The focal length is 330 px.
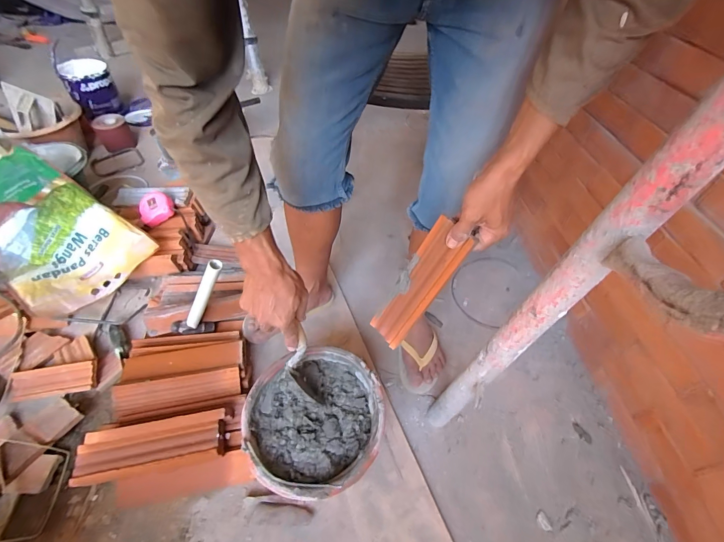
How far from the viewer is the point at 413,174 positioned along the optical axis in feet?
4.396

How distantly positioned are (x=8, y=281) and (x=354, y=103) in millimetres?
890

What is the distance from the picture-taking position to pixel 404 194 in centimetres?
121.9

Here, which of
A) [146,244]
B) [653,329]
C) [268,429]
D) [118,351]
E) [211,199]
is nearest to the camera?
[211,199]

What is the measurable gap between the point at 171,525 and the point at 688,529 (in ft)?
3.055

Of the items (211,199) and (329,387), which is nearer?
(211,199)

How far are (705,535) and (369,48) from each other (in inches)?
38.50

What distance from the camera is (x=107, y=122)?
1.225 m

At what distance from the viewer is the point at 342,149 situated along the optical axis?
1.895 ft

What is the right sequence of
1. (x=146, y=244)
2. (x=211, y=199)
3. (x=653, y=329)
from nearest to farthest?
(x=211, y=199)
(x=653, y=329)
(x=146, y=244)

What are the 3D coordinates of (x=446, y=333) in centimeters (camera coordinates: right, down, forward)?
(22.4, 16.7, 88.3)

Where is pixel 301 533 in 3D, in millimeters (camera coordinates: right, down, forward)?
(-106, 465, 592)

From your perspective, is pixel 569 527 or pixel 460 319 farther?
pixel 460 319

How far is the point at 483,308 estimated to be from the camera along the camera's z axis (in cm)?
93.8

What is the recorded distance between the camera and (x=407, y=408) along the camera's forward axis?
0.751 meters

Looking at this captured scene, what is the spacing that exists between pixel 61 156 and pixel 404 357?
1144 millimetres

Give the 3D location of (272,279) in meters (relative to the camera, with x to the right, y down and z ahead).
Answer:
(-0.120, 0.011, 0.452)

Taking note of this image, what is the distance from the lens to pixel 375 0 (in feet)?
1.369

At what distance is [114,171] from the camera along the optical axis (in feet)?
4.023

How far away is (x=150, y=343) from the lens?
0.753 meters

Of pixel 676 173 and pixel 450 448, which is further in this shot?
pixel 450 448

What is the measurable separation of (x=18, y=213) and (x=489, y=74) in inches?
41.17

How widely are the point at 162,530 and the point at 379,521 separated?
382 millimetres
